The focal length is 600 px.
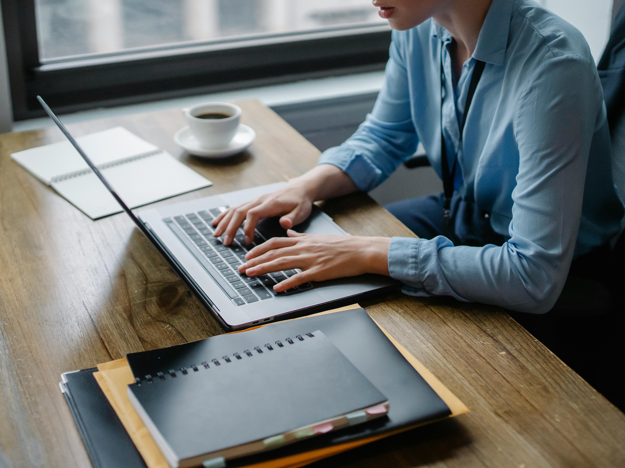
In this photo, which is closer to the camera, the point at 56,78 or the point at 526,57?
the point at 526,57

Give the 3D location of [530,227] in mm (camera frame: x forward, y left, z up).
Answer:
(832, -305, 9)

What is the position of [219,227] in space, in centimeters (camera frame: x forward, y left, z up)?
(96, 15, 1)

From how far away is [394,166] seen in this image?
1.27m

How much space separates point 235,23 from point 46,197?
100cm

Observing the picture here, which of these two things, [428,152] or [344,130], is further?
[344,130]

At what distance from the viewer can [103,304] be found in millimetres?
814

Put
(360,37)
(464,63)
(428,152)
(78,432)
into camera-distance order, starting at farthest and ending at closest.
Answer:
(360,37), (428,152), (464,63), (78,432)

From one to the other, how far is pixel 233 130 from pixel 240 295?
524 mm

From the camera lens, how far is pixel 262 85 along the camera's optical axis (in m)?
1.89

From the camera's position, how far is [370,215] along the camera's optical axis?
41.8 inches

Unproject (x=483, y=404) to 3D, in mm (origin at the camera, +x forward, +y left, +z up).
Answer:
(649, -186, -187)

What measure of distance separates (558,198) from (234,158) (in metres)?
0.68

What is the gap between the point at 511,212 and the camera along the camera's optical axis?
1.07 metres

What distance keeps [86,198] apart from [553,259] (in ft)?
2.60

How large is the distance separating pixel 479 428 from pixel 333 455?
0.16 m

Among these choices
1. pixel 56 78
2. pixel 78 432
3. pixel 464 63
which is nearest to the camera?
pixel 78 432

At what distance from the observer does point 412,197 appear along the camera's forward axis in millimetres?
1948

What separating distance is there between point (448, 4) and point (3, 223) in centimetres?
82

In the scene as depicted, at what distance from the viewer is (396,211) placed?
1.38 metres

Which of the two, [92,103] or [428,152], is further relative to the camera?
[92,103]

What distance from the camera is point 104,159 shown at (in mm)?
1211

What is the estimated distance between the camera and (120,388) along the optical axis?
64 cm
